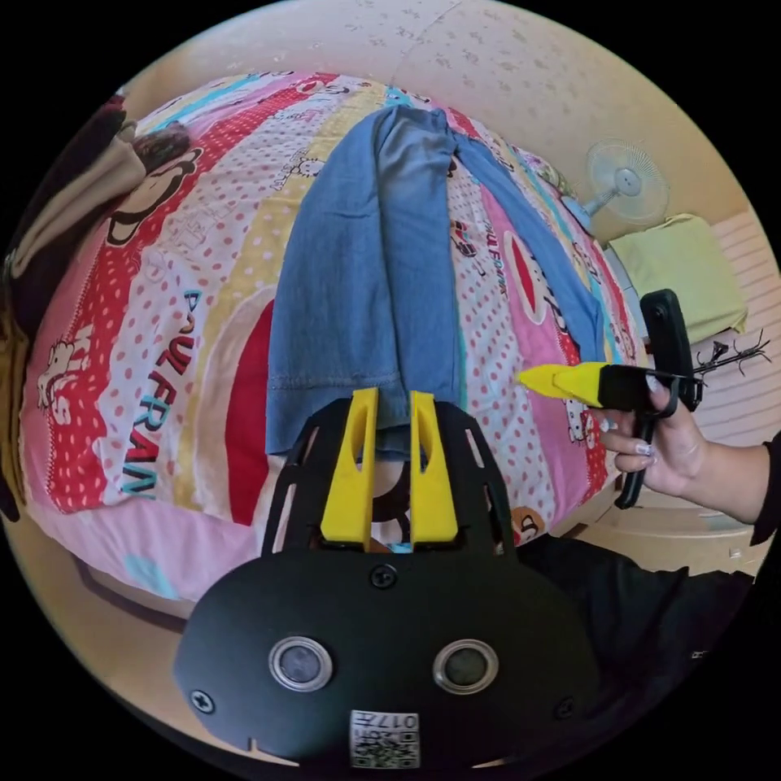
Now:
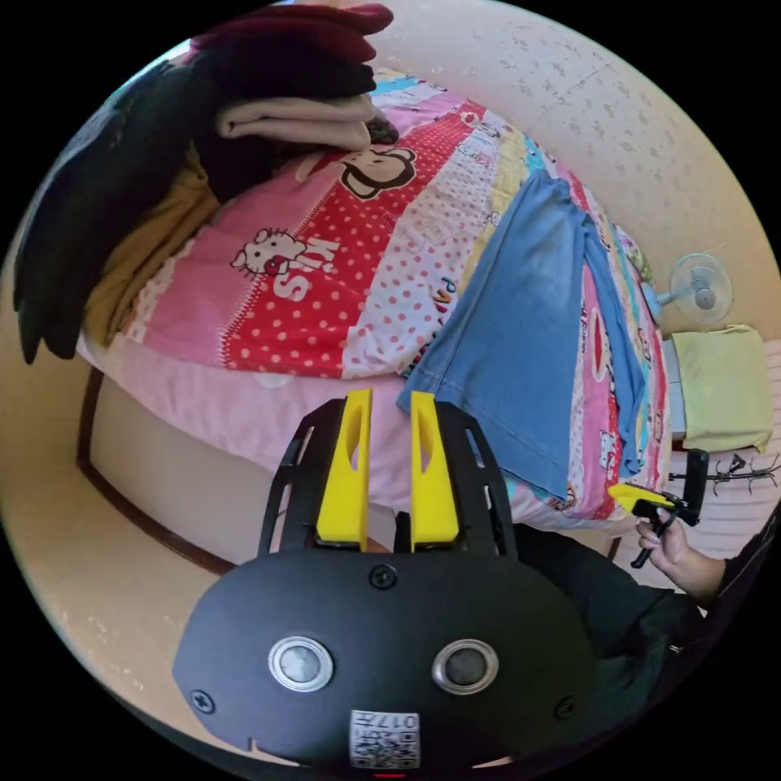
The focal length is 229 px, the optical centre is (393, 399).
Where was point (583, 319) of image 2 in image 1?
[492, 248]
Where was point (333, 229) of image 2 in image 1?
[91, 307]
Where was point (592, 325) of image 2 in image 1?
[509, 252]
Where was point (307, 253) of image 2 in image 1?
[74, 354]
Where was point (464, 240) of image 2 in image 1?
[237, 218]
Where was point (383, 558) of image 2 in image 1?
on the gripper
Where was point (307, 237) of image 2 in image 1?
[75, 334]
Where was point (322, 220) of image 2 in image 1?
[87, 300]
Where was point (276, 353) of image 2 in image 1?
[73, 492]
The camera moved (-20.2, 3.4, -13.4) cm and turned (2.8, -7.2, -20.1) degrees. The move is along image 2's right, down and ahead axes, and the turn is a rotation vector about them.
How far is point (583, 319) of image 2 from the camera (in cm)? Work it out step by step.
In image 1: (492, 248)
Lens distortion: too large to triangulate
Depth by eye ≈ 48.8 cm
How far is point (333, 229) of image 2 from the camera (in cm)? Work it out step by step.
In image 1: (91, 307)
Lens distortion: too large to triangulate
Depth by eye ≈ 28.6 cm
